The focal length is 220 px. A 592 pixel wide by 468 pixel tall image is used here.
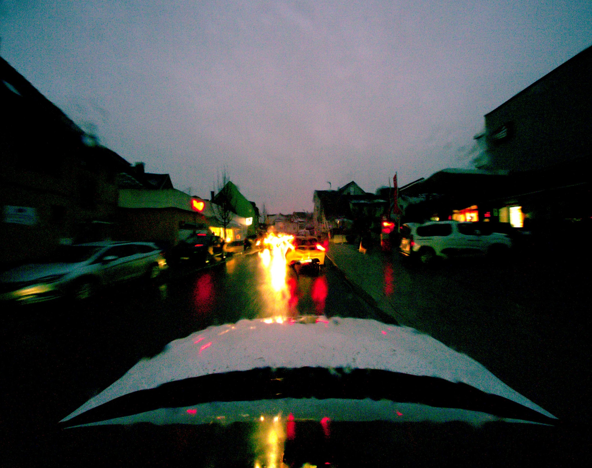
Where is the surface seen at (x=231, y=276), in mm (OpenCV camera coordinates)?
(-2500, 1572, 8063)

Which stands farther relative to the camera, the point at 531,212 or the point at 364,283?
the point at 531,212

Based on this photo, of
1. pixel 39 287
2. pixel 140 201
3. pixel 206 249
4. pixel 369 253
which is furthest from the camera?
pixel 140 201

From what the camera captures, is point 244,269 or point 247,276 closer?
point 247,276

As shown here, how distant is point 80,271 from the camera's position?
5.53 m

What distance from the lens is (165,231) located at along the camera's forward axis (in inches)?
647

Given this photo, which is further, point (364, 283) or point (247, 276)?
point (247, 276)

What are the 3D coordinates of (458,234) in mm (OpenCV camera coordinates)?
(6654, 83, 9299)

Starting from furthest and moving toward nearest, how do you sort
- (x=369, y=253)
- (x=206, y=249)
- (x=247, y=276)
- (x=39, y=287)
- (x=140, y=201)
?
(x=140, y=201) → (x=369, y=253) → (x=206, y=249) → (x=247, y=276) → (x=39, y=287)

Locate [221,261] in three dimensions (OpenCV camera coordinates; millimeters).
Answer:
(-4735, 1701, 13297)

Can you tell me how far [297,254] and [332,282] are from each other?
254 cm

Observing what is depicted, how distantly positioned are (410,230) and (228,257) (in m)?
11.8

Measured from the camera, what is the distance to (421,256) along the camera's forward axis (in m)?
9.45

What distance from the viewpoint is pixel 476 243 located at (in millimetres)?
9183

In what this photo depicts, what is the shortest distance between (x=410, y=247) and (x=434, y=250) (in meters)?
0.96

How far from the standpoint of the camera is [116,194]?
15701 millimetres

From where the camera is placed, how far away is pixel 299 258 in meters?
8.81

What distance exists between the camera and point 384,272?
25.8 feet

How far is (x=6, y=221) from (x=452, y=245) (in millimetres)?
18350

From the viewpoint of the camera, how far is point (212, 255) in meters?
13.1

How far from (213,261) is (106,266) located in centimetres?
688

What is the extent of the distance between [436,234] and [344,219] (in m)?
32.7

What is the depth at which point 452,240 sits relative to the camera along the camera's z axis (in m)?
9.30
